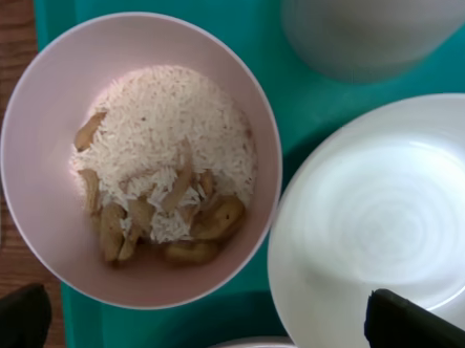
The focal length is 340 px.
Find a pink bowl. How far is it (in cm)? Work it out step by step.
Position in the image: (120, 43)
Opposite edges: (140, 13), (140, 308)
Span in pixels = 308 - 13 = 295 px
Actual span: about 12.0 cm
Depth = focal length * actual span / span in pixels = 340 * 12.0 / 295 = 13.8 cm
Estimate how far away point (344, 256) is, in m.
0.168
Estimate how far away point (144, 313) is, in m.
0.197
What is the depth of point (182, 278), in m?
0.155
